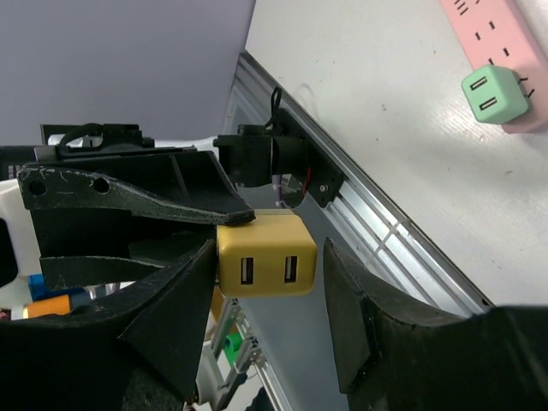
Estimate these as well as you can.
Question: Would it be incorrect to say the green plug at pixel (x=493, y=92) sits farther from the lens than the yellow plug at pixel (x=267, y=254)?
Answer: No

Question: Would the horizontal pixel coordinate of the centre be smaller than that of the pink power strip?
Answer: Yes

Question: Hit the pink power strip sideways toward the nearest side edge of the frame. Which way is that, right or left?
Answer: Right

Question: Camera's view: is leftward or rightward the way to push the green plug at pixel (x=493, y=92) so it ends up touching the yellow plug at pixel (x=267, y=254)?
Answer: Leftward

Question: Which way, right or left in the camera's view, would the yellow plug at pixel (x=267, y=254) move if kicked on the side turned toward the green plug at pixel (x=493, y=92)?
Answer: Left

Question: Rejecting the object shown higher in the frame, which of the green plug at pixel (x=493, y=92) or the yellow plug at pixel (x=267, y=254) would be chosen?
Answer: The yellow plug

